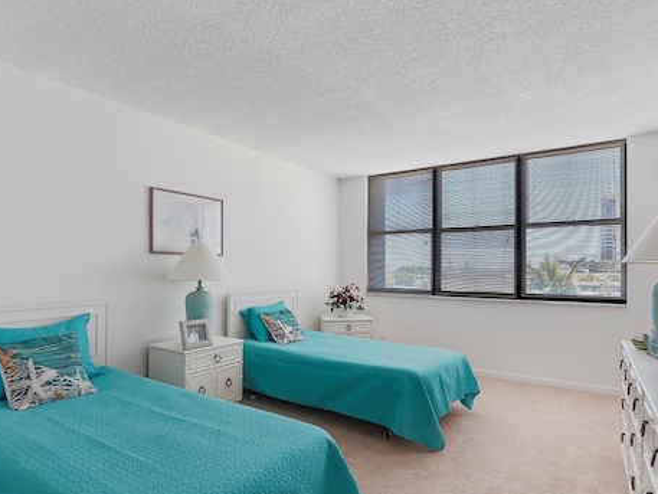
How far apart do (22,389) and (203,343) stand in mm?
1266

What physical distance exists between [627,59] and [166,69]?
278 cm

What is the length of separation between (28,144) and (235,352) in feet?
6.74

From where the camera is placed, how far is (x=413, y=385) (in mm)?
2852

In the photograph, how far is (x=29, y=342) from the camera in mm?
2322

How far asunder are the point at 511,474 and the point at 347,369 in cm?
125

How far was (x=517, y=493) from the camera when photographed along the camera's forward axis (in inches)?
88.9

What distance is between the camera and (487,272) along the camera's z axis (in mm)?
4721

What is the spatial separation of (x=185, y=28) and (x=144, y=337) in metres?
2.28

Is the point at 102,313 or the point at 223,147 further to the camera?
the point at 223,147

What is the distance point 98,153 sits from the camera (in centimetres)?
309

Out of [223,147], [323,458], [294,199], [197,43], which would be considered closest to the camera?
[323,458]

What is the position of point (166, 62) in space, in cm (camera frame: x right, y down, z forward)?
(-100, -111, 261)

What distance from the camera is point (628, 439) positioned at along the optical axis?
7.49ft

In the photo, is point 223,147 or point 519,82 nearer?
point 519,82

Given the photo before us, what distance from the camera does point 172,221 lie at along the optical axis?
355 centimetres

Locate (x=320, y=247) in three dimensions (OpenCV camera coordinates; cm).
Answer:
(-12, 2, 536)

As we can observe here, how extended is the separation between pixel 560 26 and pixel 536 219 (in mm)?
2623

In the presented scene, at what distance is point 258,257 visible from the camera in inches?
174

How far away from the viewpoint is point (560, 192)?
14.4ft

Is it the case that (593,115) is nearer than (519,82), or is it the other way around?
(519,82)

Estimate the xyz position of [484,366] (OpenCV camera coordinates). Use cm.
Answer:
(172, 134, 456)

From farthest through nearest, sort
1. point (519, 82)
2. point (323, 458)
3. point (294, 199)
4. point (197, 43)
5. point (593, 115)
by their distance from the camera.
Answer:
point (294, 199) > point (593, 115) > point (519, 82) > point (197, 43) > point (323, 458)
